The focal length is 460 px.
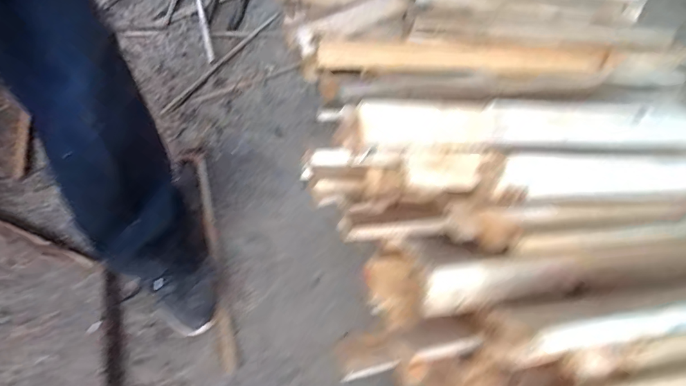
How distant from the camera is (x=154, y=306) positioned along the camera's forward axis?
0.75 meters

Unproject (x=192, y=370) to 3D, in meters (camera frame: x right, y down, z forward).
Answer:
(-0.232, 0.274, 0.701)

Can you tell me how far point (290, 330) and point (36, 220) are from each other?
20.19 inches

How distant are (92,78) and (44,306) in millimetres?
460

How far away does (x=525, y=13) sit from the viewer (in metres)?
0.78

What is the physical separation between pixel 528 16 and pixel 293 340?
672 millimetres

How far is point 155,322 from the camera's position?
73.6cm

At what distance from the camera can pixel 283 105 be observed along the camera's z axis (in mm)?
1094

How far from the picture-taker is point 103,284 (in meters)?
0.76

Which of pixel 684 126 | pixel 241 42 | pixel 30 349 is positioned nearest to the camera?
pixel 684 126

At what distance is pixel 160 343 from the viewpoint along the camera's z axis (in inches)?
28.28

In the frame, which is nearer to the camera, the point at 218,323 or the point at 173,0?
the point at 218,323

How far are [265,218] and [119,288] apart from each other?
28.2 cm

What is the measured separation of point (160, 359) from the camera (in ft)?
2.31

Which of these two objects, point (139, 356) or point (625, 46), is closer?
point (139, 356)

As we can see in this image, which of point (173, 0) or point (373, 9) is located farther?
point (173, 0)

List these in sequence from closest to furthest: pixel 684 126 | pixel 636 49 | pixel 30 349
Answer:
1. pixel 684 126
2. pixel 30 349
3. pixel 636 49

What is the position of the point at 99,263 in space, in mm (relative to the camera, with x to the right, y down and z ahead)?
(-422, 122, 776)

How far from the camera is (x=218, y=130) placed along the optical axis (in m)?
1.01

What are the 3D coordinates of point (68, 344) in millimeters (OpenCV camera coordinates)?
(-429, 237, 702)

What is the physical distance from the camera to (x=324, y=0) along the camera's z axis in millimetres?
781

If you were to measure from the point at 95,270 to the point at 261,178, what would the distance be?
0.35m

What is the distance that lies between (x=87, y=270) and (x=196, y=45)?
0.66 metres
